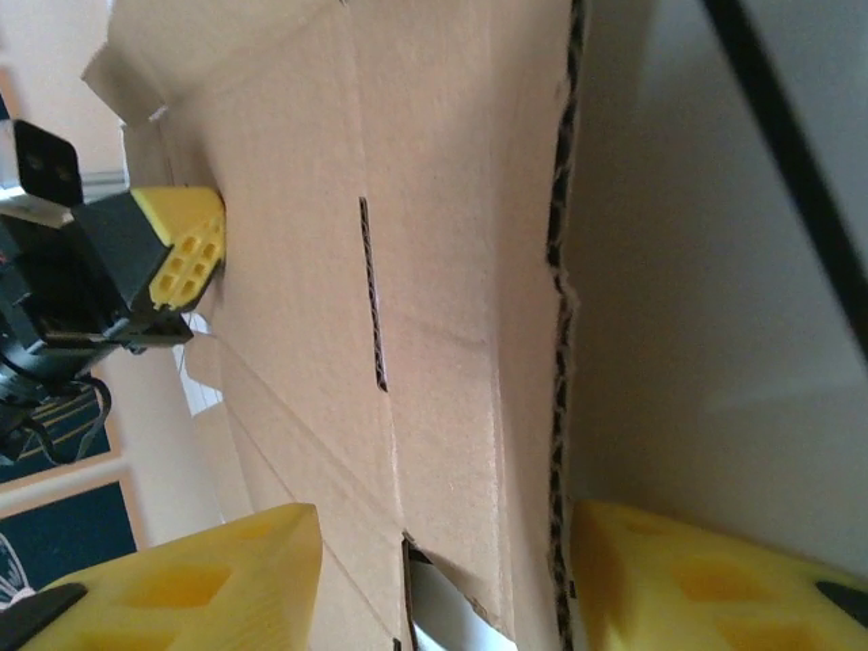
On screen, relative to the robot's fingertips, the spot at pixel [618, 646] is lower.
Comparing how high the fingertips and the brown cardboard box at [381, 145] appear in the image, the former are lower.
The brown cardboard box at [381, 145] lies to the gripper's left.
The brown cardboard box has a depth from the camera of 132 mm.
